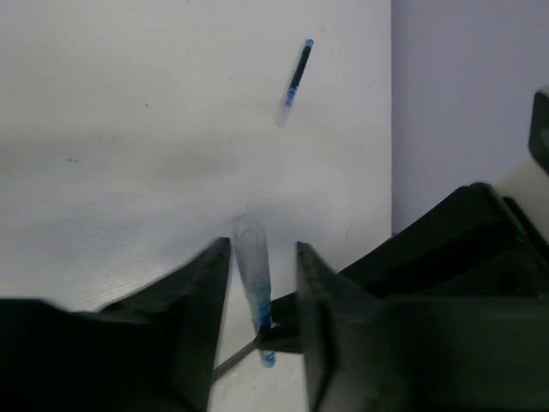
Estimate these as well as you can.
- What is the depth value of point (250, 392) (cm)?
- I'd say 41.5cm.
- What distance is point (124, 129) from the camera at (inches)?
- Around 10.6in.
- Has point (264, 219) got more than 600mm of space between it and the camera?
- no
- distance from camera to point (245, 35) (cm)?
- Around 36.9cm.
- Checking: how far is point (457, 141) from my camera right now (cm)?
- About 71.2cm from the camera.
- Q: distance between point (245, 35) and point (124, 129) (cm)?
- Approximately 18.4cm.
